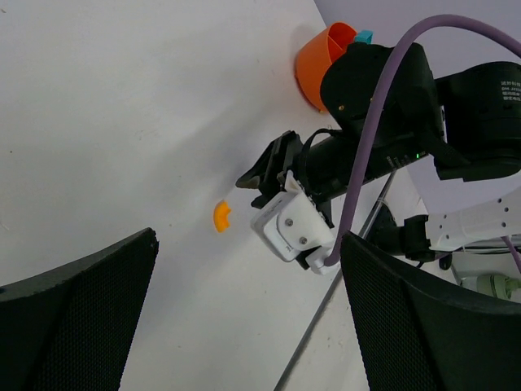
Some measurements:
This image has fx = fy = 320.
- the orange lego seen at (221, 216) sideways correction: 2 inches left
